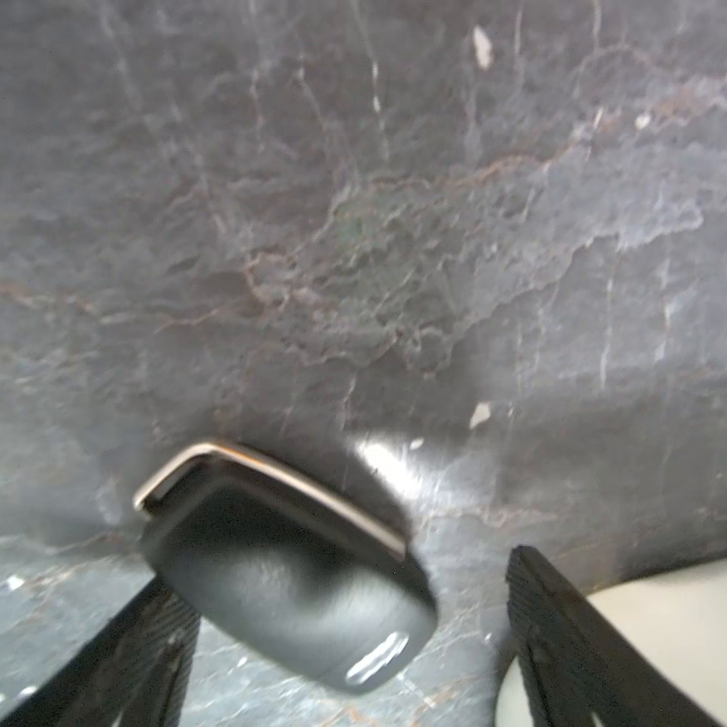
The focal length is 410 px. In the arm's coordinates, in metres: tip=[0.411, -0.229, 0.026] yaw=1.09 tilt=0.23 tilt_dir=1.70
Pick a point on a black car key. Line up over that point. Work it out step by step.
Black car key: at (282, 561)
Going straight down, the gripper lands at: (355, 578)
Error right in the picture ≈ -0.016 m
Error up in the picture ≈ 0.014 m
Picture right, in the arm's axes = (cos(yaw), sin(yaw)) = (cos(1.09), sin(1.09)) = (0.462, 0.887)
Picture up, in the arm's axes = (-sin(yaw), cos(yaw)) = (-0.887, 0.462)
Move = error right × picture right + error up × picture up = -0.016 × (0.462, 0.887) + 0.014 × (-0.887, 0.462) = (-0.020, -0.008) m
Goal = tip + move = (0.411, -0.229) + (-0.020, -0.008) = (0.391, -0.237) m
Length of the move = √((-0.020)² + (-0.008)²) = 0.022 m
Lined up before moving (within 0.02 m)? 0.022 ≥ 0.02, so no
